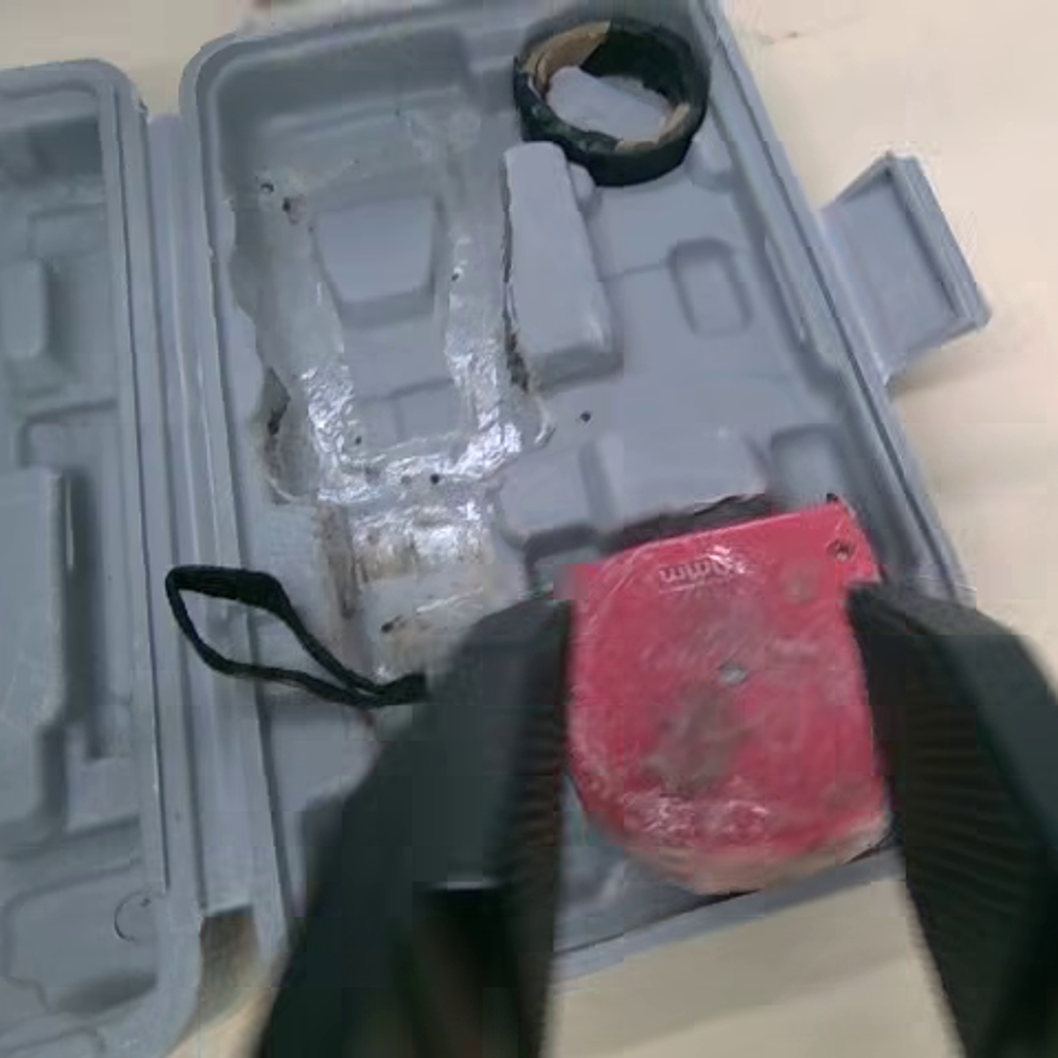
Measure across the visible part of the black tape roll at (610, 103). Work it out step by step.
Real span ≈ 4.2 cm
Endpoints: (521, 118), (705, 88)
Span in the image = √((705 - 521)² + (118 - 88)²) = 186 px
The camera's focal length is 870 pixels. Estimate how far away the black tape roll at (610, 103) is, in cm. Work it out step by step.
Depth = focal length · real span / span in the image = 870 · 4.2 / 186 = 19.6 cm
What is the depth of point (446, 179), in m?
0.194
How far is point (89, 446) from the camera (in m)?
0.171
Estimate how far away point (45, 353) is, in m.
0.176
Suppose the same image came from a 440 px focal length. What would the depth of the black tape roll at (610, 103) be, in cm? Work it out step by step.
Depth = focal length · real span / span in the image = 440 · 4.2 / 186 = 9.9 cm
